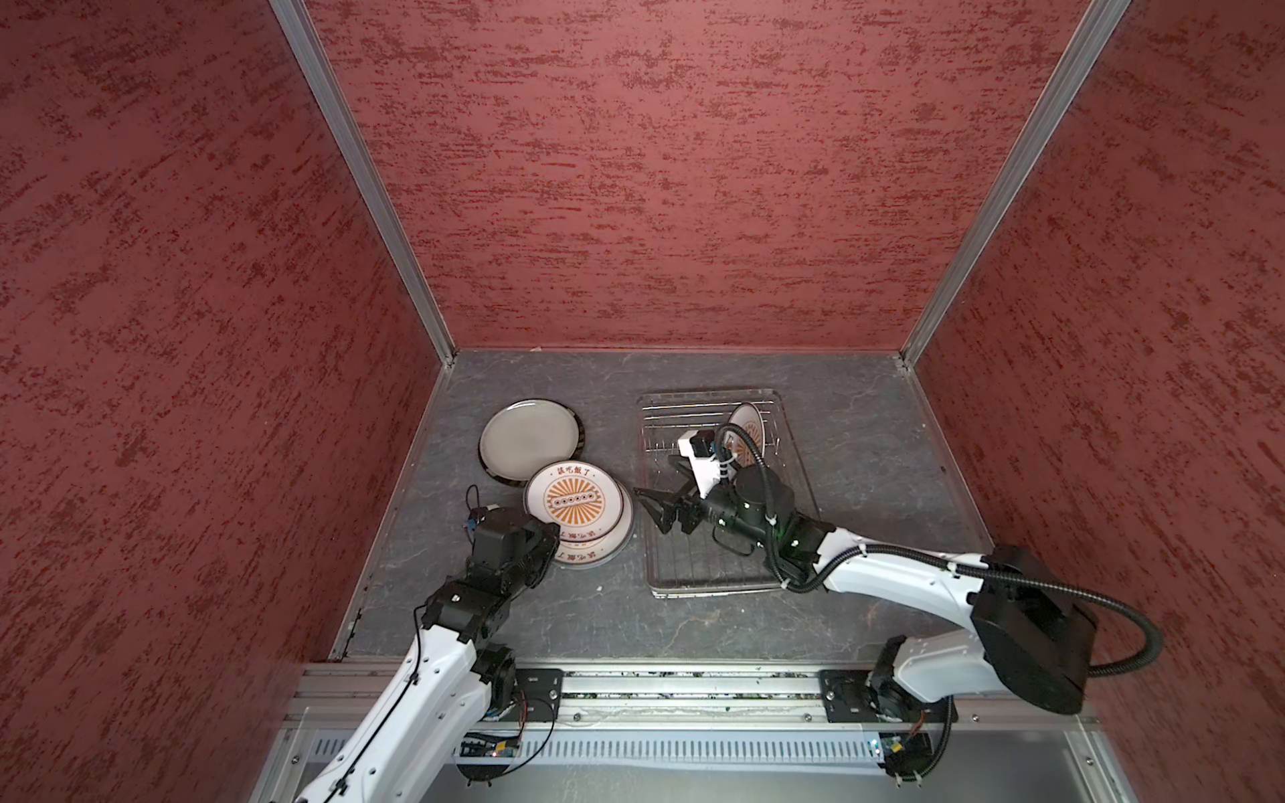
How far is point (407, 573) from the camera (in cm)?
88.7
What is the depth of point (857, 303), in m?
1.173
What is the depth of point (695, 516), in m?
0.702
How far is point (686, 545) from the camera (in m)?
0.918
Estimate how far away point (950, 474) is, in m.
1.060
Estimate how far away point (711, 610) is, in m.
0.842
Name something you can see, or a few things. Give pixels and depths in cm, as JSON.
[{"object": "aluminium base rail", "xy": [680, 707], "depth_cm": 74.5}]
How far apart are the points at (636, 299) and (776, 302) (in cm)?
33.4
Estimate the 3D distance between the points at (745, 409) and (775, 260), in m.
0.354
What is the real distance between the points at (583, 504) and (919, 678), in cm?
56.7
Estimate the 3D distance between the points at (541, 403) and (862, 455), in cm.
71.9
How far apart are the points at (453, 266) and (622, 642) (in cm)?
86.1
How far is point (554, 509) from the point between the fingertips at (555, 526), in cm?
3.3
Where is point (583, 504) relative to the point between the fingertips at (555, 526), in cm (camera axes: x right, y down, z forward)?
4.0, -2.6, 4.9
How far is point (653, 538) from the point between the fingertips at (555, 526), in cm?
18.4
